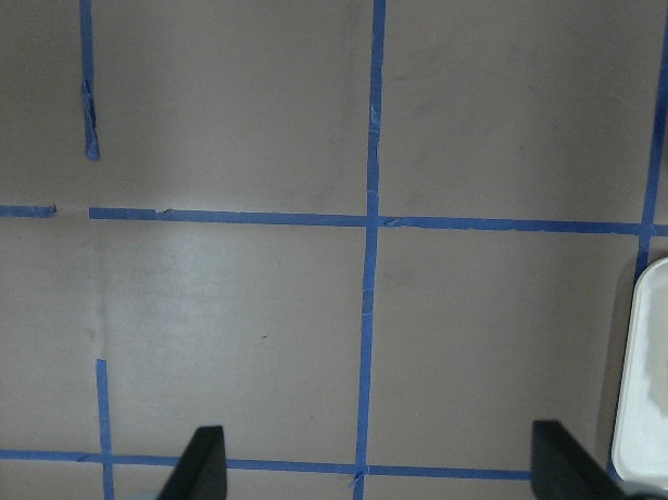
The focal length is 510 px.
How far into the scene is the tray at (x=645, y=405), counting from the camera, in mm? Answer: roughly 458 mm
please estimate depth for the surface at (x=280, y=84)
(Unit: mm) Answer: roughly 423 mm
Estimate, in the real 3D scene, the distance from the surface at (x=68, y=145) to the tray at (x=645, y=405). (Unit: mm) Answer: roughly 564 mm
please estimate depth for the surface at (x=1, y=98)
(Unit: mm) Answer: roughly 431 mm
